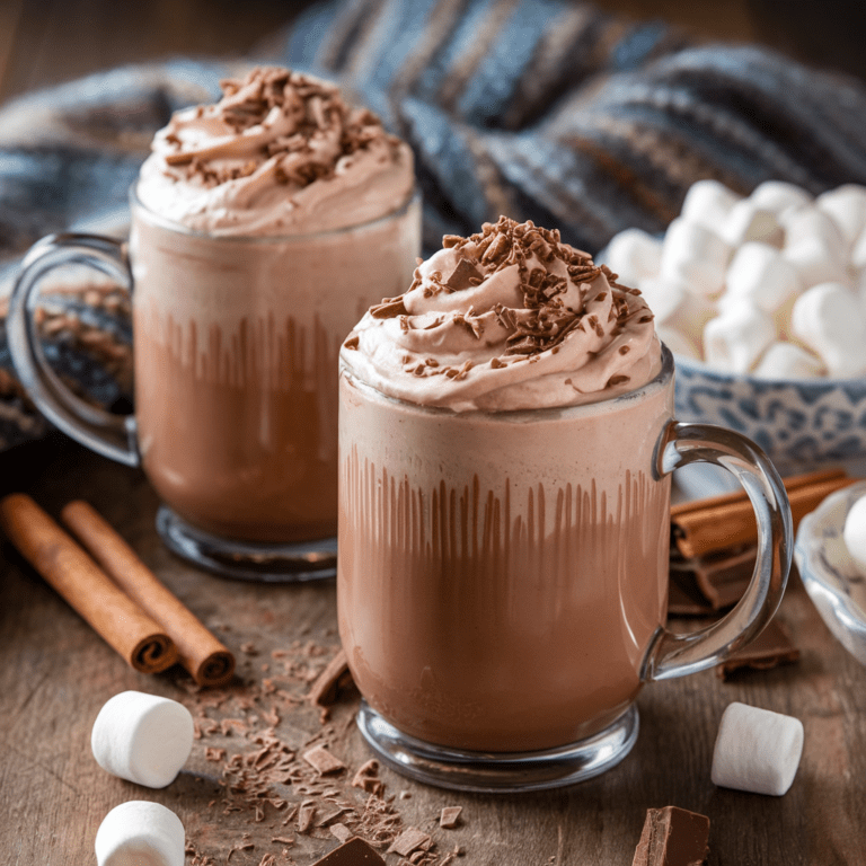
1. Any idea how wide the marshmallow near [142, 738] is?
1) 8 millimeters
2) 25 millimeters
3) 14 millimeters
2) 25 millimeters
2. Could you tell me whether the creamy hot chocolate drink near [501, 493] would fit into a gap 30 millimeters wide?
1) No
2) Yes
1) No
3. How far does the camera sit from the marshmallow near [142, 738]?
1) 885 millimeters
2) 471 millimeters
2) 471 millimeters
4. Which lies at a shorter distance from the camera: the broken chocolate shard near [762, 652] or the whipped cream swirl near [507, 327]?
1) the whipped cream swirl
2) the broken chocolate shard
1) the whipped cream swirl
5. Tell me the actual length of the whipped cream swirl near [507, 327].
1) 39 millimeters
2) 22 millimeters
3) 71 millimeters
4) 12 millimeters
3) 71 millimeters
6. Measure longest side of the creamy hot chocolate drink near [501, 493].
1) 253 millimeters
2) 124 millimeters
2) 124 millimeters
